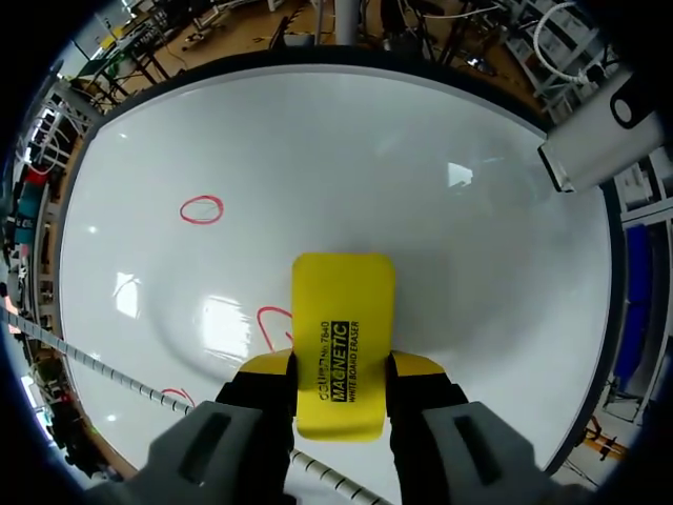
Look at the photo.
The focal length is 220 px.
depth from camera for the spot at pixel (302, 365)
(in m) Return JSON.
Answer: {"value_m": 0.091}
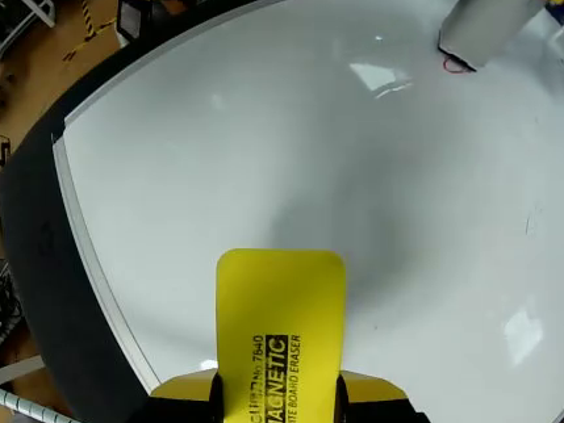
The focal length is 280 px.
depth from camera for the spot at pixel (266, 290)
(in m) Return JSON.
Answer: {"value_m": 0.090}
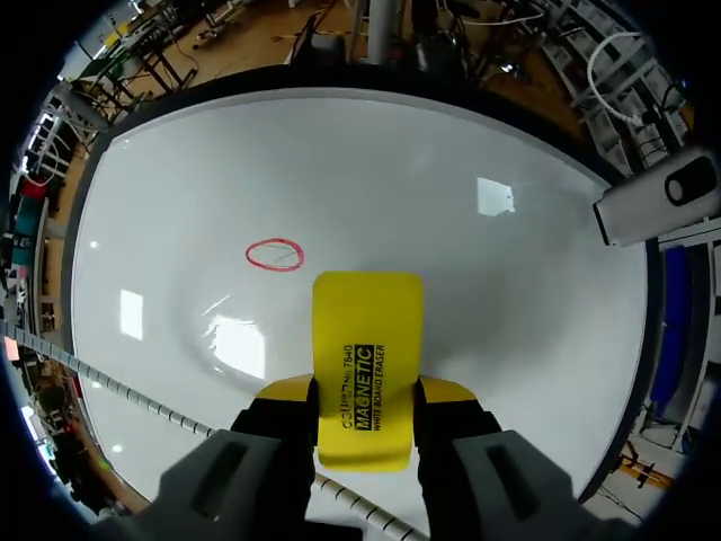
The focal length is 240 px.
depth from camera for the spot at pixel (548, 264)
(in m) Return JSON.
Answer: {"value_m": 0.158}
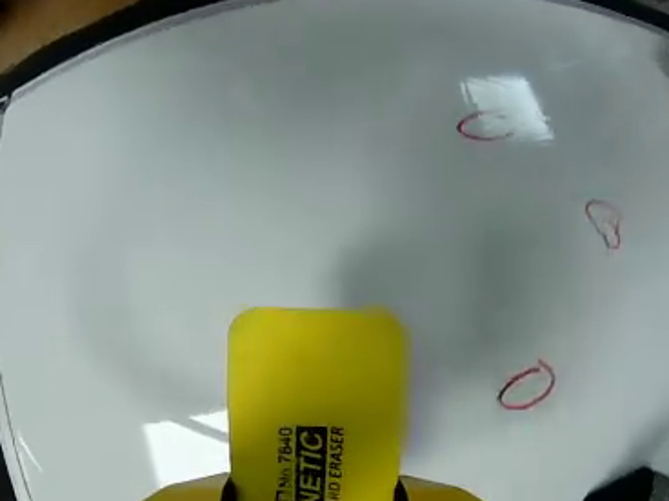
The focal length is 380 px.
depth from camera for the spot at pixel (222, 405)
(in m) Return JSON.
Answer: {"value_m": 0.189}
